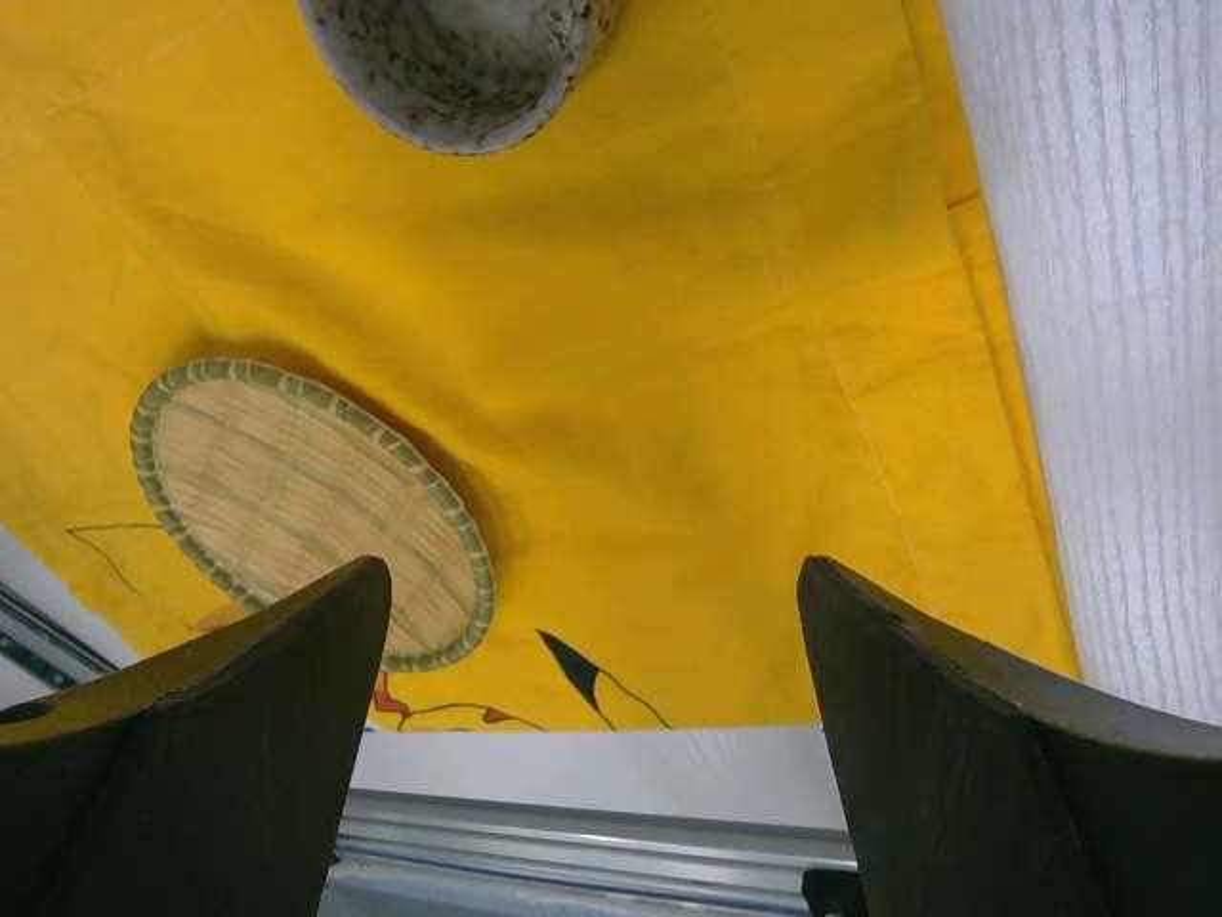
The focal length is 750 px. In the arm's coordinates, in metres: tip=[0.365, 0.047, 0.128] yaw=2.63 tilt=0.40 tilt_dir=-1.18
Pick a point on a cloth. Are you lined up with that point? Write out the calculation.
Cloth: pixel (690, 335)
Going straight down, the gripper lands at: (706, 335)
Error right in the picture ≈ -0.005 m
Error up in the picture ≈ -0.001 m
Picture right, in the arm's axes = (cos(yaw), sin(yaw)) = (cos(2.63), sin(2.63)) = (-0.872, 0.490)
Picture up, in the arm's axes = (-sin(yaw), cos(yaw)) = (-0.490, -0.872)
Move = error right × picture right + error up × picture up = -0.005 × (-0.872, 0.490) + (-0.001) × (-0.490, -0.872) = (0.005, -0.002) m
Target = tip + move = (0.365, 0.047) + (0.005, -0.002) = (0.370, 0.045) m
Length of the move = √(0.005² + (-0.002)²) = 0.005 m
Lined up (within 0.02 m)? 0.005 < 0.02, so yes
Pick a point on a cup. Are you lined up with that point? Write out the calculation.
Cup: pixel (464, 77)
Going straight down, the gripper lands at: (706, 335)
Error right in the picture ≈ -0.071 m
Error up in the picture ≈ 0.070 m
Picture right, in the arm's axes = (cos(yaw), sin(yaw)) = (cos(2.63), sin(2.63)) = (-0.872, 0.490)
Picture up, in the arm's axes = (-sin(yaw), cos(yaw)) = (-0.490, -0.872)
Move = error right × picture right + error up × picture up = -0.071 × (-0.872, 0.490) + 0.070 × (-0.490, -0.872) = (0.028, -0.096) m
Target = tip + move = (0.365, 0.047) + (0.028, -0.096) = (0.393, -0.049) m
Length of the move = √(0.028² + (-0.096)²) = 0.100 m
Lined up (within 0.02 m)? 0.100 ≥ 0.02, so no
